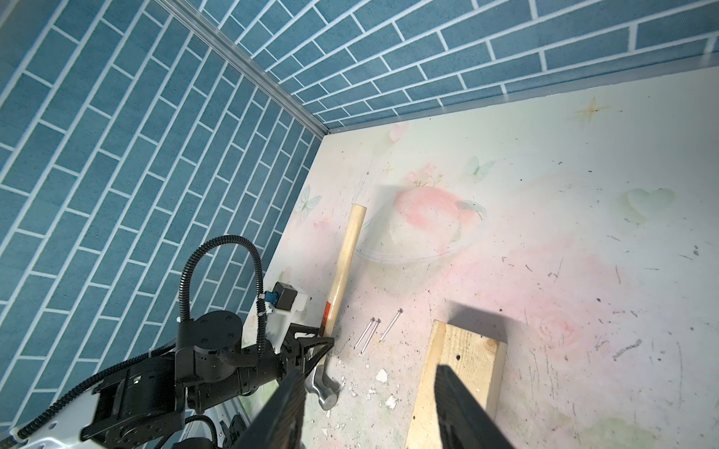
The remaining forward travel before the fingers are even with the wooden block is 15 cm.
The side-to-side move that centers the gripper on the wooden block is 11 cm right.
